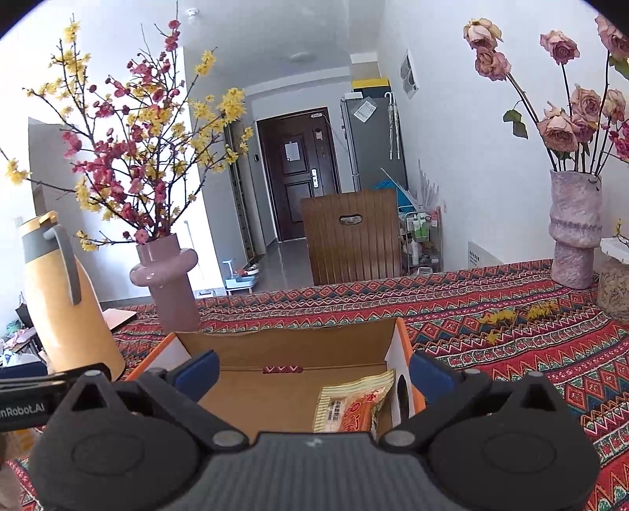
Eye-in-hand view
Give me the range from the camera to the surface at (433,285). A rough figure will do. Tell me briefly.
=> I'd say 0.6 meters.
Looking at this photo, what's the depth of the surface at (411,189)? A rough figure will do. Tell me briefly.
=> Looks like 2.6 meters.
Find the distance between the surface at (311,174) and the camera. A rough figure will do. Tell me briefly.
=> Looks like 4.6 meters.
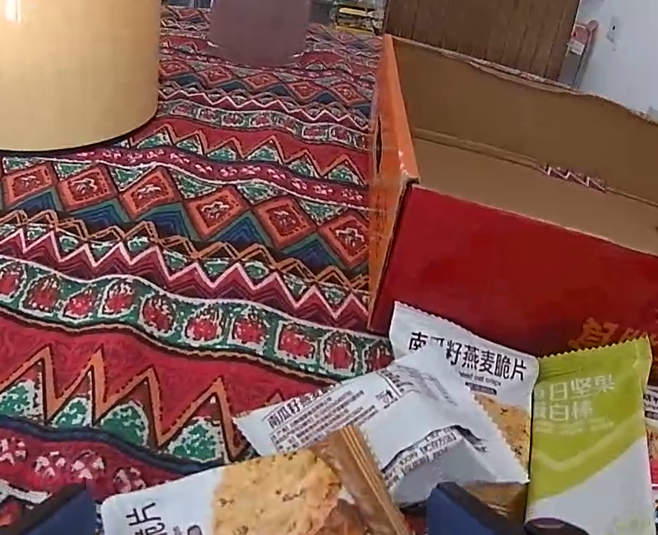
Give me the range from the camera to the surface at (347,150). A rough figure will do. Tell me briefly.
=> I'd say 0.4 meters.
Looking at this photo, what's the depth of the surface at (347,55)? A rough figure will do. Tell me briefly.
=> Looks like 0.6 meters.
Find the distance between the surface at (96,232) and the camera. A rough figure will do. Tell me briefly.
=> Looks like 0.3 meters.
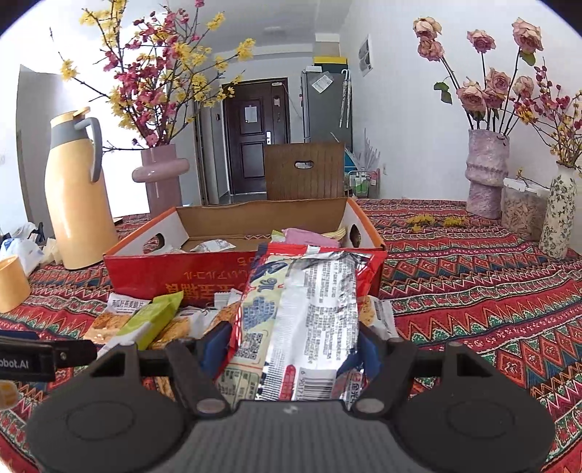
Give me the range from the camera to the surface at (334,133). A rough figure will do. Tell me briefly.
=> I'd say 2.9 meters.
Looking at this photo, what's the depth of the surface at (394,48)? A rough figure will do. Tell me briefly.
=> Looks like 1.2 meters.
Find the distance between the surface at (216,146) and the camera. A rough figure will do. Tell me briefly.
=> Looks like 3.9 meters.
